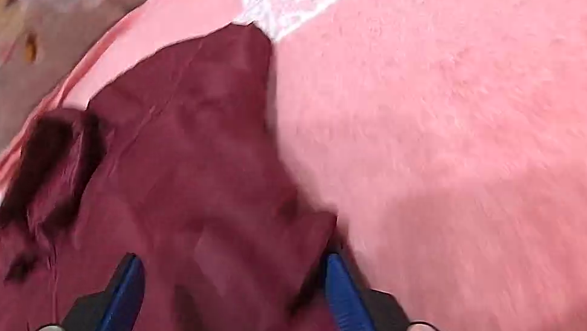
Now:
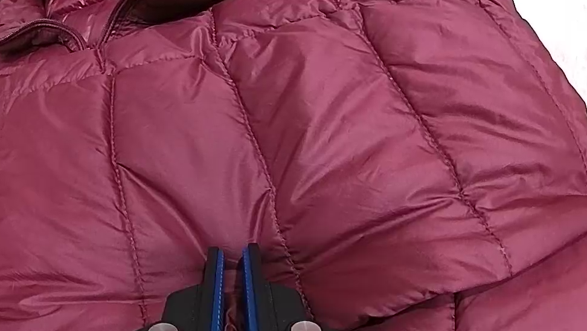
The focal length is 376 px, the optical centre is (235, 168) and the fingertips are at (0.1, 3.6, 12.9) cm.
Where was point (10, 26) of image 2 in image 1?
[10, 257]
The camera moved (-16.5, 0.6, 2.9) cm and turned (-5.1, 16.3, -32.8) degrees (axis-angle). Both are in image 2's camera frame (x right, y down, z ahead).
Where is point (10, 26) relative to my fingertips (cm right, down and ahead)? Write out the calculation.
In image 1: (10, 257)
Lens distortion: too large to triangulate
Depth by eye ≈ 23.6 cm
Right of the camera ≈ -17.3 cm
Down from the camera ≈ -10.9 cm
Offset = (right, down, depth) − fingertips = (-17.3, -10.9, 23.6) − (0.1, 3.6, 12.9) = (-17.4, -14.5, 10.7) cm
Would closing now pinch that exact spot? no
